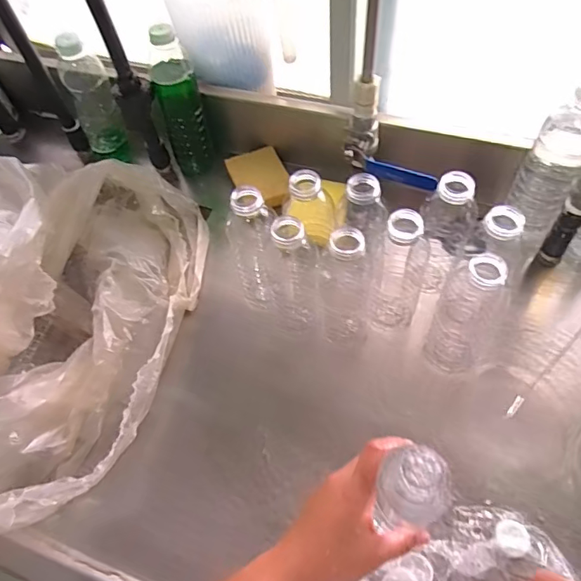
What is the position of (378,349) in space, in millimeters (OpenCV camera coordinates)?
(104, 70, 570)

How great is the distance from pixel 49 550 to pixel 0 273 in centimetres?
27.1

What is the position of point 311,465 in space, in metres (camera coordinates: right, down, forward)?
(0.022, 0.183, 0.506)

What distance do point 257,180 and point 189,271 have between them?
19.0cm

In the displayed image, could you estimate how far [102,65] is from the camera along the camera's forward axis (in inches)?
25.88

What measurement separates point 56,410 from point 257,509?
0.780 ft

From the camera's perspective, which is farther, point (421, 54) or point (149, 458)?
point (421, 54)

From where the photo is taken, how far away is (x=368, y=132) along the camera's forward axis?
21.55 inches

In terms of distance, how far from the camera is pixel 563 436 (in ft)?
1.62

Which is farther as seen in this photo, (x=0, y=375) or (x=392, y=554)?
(x=0, y=375)

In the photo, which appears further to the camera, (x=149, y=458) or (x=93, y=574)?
(x=149, y=458)

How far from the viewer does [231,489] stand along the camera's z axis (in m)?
0.51

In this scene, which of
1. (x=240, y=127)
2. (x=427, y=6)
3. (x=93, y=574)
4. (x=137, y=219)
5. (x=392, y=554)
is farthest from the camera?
(x=240, y=127)

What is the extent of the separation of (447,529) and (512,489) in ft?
0.26

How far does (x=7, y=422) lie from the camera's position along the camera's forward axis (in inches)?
19.35

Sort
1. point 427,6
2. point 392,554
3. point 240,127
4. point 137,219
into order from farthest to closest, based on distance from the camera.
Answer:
point 240,127 → point 137,219 → point 427,6 → point 392,554

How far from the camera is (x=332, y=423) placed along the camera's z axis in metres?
0.53

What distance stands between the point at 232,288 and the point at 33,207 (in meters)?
0.24

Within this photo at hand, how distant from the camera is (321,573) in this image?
14.27 inches

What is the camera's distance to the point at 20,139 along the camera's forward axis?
85.9 cm

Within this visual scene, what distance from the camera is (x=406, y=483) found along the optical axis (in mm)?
334

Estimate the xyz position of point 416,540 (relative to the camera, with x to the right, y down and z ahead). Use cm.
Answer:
(10.1, 20.2, 39.1)

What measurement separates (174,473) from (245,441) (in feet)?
0.29
